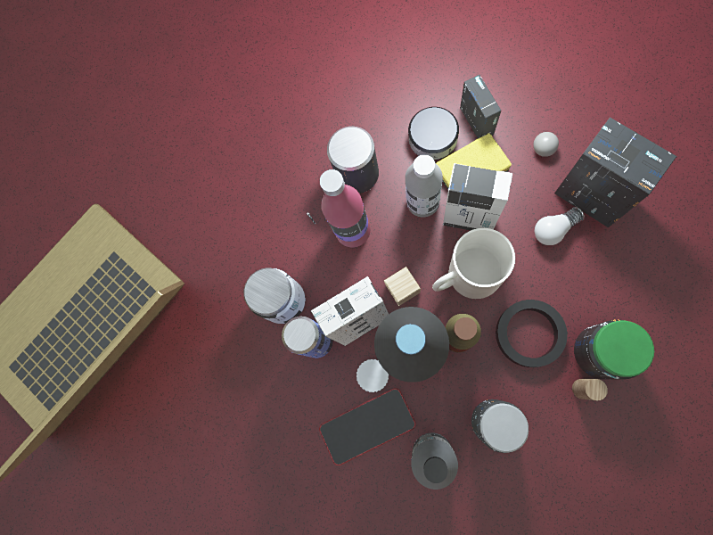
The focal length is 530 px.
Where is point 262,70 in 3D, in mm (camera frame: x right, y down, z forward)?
(-175, -366, 987)

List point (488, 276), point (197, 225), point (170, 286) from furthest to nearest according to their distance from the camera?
point (197, 225)
point (488, 276)
point (170, 286)

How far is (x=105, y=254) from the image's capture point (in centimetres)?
93.3

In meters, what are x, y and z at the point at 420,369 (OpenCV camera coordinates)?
(0.071, 0.114, 0.593)

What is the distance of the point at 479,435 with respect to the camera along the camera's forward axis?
727 millimetres

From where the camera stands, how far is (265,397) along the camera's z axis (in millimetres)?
861

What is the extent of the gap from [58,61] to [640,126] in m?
1.086

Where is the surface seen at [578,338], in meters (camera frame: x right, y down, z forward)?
(0.339, 0.108, 0.807)

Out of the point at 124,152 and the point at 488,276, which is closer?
the point at 488,276

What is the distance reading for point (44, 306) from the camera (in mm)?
926

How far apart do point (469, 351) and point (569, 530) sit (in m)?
0.290

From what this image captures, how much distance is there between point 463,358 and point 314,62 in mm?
595

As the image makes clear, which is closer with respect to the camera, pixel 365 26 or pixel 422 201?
pixel 422 201

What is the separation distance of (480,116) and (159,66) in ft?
2.022

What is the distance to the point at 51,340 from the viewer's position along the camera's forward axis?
2.985ft

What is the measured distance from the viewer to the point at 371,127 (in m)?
0.939

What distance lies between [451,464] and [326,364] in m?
0.262

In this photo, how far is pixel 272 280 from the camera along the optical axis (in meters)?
0.796

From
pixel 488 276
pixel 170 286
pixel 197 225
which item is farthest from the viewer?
pixel 197 225

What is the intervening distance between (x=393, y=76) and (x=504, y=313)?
465 millimetres

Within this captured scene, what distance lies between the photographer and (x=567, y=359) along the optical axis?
32.30 inches

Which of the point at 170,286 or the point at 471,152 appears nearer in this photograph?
the point at 170,286

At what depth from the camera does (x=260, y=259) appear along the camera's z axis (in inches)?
35.86
